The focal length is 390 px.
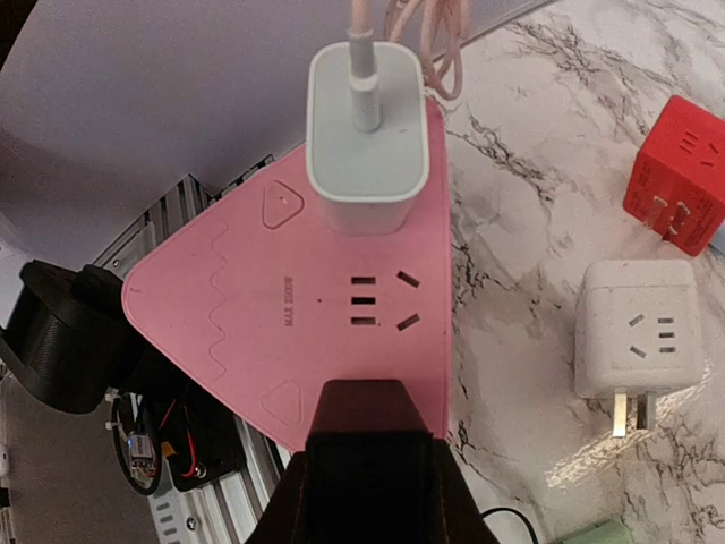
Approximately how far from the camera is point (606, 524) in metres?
0.141

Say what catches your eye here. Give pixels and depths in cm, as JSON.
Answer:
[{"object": "white charger plug", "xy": [366, 136], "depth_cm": 8.3}, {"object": "red cube adapter", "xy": [677, 181], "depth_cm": 14.9}, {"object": "white cube adapter", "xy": [634, 329], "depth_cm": 13.4}, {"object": "pink power strip", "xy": [227, 329], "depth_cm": 12.1}]

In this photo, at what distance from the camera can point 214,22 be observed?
302mm

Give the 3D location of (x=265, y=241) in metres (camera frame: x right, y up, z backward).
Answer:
(-0.028, 0.009, -0.123)

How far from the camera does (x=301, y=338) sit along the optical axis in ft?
0.396

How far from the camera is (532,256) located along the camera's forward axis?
0.223 m

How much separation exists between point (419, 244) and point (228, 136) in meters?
0.354

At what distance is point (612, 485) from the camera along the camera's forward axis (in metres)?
0.152

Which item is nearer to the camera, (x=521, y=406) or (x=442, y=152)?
(x=442, y=152)

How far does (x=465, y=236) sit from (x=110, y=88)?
13.88 inches

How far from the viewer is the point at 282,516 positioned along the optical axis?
6.5 cm

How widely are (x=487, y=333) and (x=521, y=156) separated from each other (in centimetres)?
12.9

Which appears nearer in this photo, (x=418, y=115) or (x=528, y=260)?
(x=418, y=115)

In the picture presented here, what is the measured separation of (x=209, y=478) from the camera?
0.238m

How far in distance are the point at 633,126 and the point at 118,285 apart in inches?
14.32

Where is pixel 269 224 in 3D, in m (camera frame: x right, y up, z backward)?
(-0.027, 0.014, -0.124)

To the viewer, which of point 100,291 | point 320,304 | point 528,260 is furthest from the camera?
point 528,260

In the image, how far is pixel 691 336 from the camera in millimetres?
120
